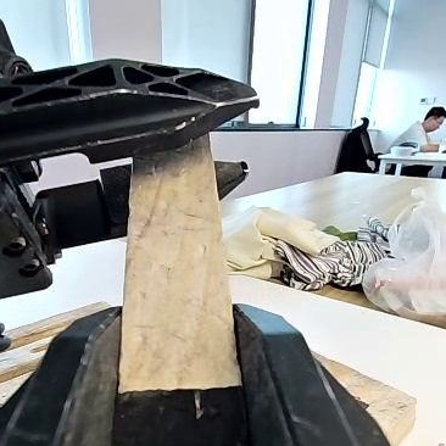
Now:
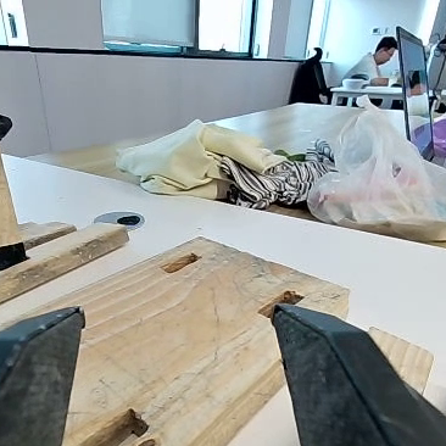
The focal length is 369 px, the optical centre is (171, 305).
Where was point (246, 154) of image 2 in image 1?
[300, 237]
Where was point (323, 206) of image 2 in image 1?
[380, 292]
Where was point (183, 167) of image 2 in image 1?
[239, 250]
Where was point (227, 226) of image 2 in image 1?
[282, 310]
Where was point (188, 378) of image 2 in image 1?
out of view
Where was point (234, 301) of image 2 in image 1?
hidden
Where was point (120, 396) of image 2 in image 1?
out of view
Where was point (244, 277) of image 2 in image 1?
hidden
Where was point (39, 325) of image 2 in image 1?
on the gripper
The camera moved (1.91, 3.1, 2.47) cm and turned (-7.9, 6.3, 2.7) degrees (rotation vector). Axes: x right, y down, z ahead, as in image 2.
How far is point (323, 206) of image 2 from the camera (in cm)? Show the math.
Match in image 1: (380, 292)
Lens distortion: small
With the camera's turn undone = (380, 292) rotated by (7.9, -6.3, -2.7) degrees = (330, 234)
Parallax in y = 234 - 206 = 28 px
Pixels from centre = 234 - 305 = -71 px
Depth = (focal length * move down - pixels from centre * move ahead) / parallax = (369 * 3.1 - (-71) * 2.47) / 28 = (1143.9 - (-175.37)) / 28 = 1319.27 / 28 = 47.1 cm
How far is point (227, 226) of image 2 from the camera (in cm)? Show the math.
Match in image 1: (282, 310)
Lens distortion: small
With the camera's turn undone = (282, 310) rotated by (7.9, -6.3, -2.7) degrees = (239, 255)
Parallax in y = 255 - 226 = 29 px
Pixels from centre = 255 - 305 = -50 px
Depth = (focal length * move down - pixels from centre * move ahead) / parallax = (369 * 3.1 - (-50) * 2.47) / 29 = (1143.9 - (-123.5)) / 29 = 1267.4 / 29 = 43.7 cm
